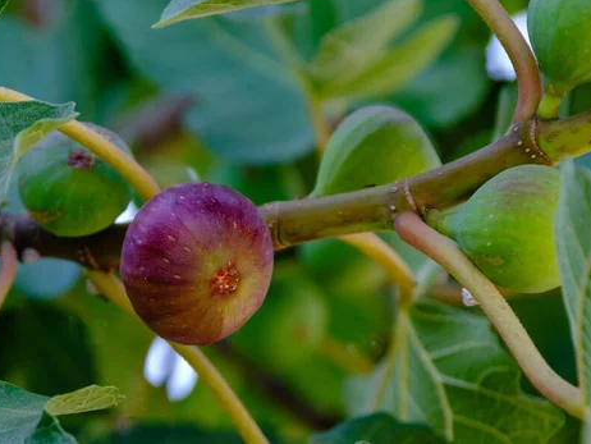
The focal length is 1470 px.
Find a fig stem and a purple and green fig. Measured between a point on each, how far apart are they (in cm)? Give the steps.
Fig stem: pixel (78, 136), depth: about 43.7 cm
Purple and green fig: pixel (197, 262), depth: about 41.6 cm
Offset in the image plane: about 5.2 cm
Depth offset = 43.7 - 41.6 = 2.1 cm
Total distance = sqrt(offset in the image plane^2 + depth offset^2) = sqrt(5.2^2 + 2.1^2) = 5.6 cm
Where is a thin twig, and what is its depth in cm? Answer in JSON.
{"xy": [493, 312], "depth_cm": 40.2}
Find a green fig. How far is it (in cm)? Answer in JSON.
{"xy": [587, 22], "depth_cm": 42.5}
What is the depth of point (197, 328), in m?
0.424
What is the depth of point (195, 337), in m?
0.427
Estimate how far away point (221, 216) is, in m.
0.421
